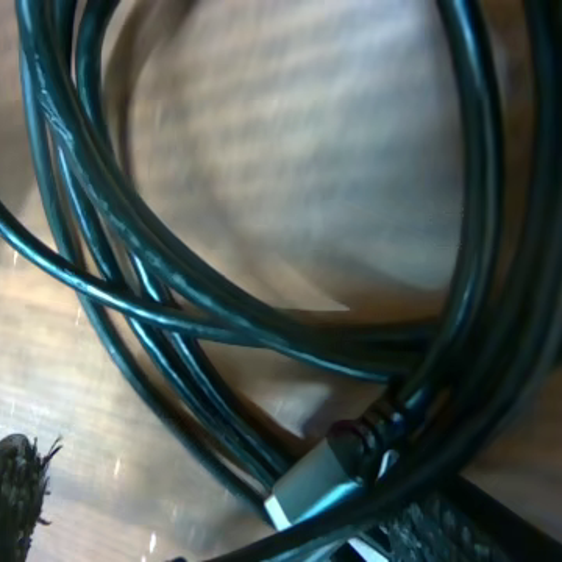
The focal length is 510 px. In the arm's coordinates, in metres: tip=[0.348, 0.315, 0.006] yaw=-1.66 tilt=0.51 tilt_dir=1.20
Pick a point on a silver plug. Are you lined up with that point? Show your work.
Silver plug: at (319, 484)
Where the gripper would land: (251, 427)
Offset right in the image ≈ 0.020 m
Offset up in the image ≈ 0.004 m
Image right, in the arm's axes = (cos(yaw), sin(yaw)) = (cos(-1.66), sin(-1.66)) = (-0.089, -0.996)
Image up, in the arm's axes = (-sin(yaw), cos(yaw)) = (0.996, -0.089)
Move = offset right × image right + offset up × image up = 0.020 × (-0.089, -0.996) + 0.004 × (0.996, -0.089) = (0.002, -0.020) m
Goal = tip + move = (0.348, 0.315) + (0.002, -0.020) = (0.350, 0.295) m
Distance to move = √(0.002² + (-0.020)²) = 0.02010 m
Lined up (within 0.02 m)? 0.02010 ≥ 0.02, so no
